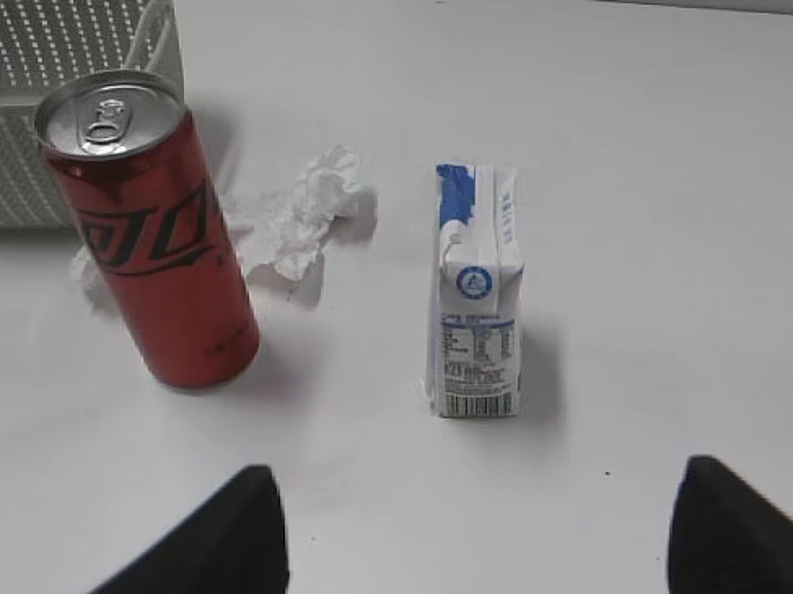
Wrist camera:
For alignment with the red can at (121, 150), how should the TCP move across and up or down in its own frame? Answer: left 12.5 cm; up 2.3 cm
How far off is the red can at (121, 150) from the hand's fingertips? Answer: 23.2 cm
